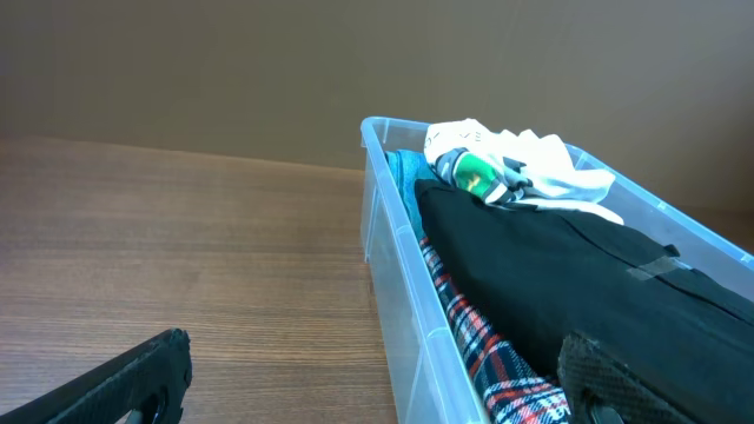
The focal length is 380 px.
* **nearest fingertip candidate the white garment at (x=569, y=189) vs the black cloth at (x=554, y=269):** The black cloth
